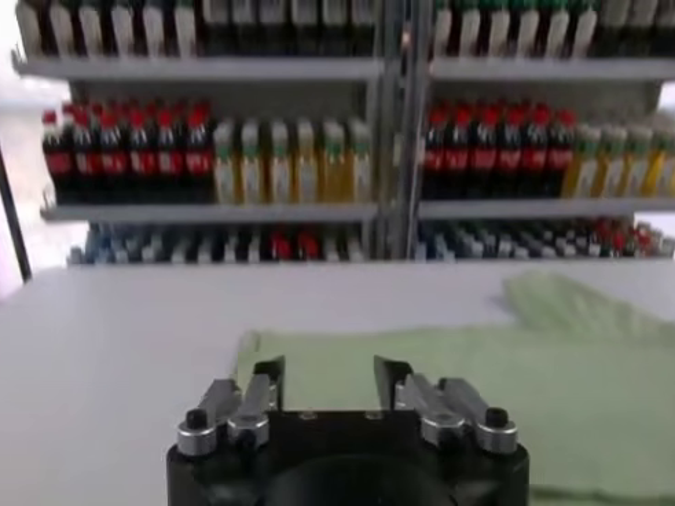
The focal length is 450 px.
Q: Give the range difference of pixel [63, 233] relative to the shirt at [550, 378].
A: About 129.6 centimetres
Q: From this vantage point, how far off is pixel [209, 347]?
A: About 51.1 centimetres
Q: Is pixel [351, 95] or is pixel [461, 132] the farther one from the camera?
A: Pixel [351, 95]
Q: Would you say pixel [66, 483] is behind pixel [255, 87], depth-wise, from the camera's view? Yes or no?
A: No
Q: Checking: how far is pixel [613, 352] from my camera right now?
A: About 53.6 centimetres
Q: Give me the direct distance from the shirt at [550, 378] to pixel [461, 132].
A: About 87.4 centimetres
